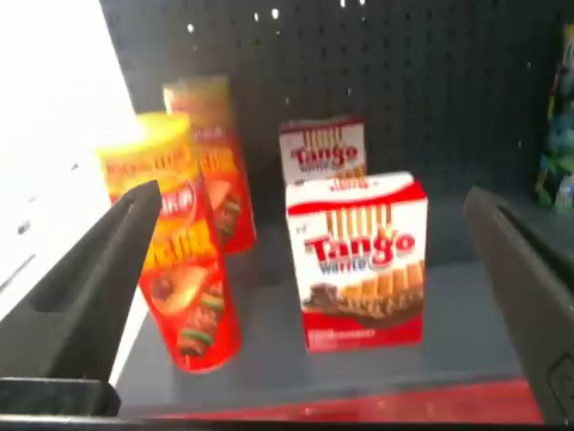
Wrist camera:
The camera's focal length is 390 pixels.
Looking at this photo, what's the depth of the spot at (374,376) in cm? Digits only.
30.4
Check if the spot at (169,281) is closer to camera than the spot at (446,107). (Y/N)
Y
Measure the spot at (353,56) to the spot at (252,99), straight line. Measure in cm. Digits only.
13.1
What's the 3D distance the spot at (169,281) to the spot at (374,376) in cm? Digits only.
17.6
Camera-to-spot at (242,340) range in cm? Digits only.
35.4
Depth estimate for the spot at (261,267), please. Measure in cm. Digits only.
46.0
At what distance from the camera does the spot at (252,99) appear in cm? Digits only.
48.8
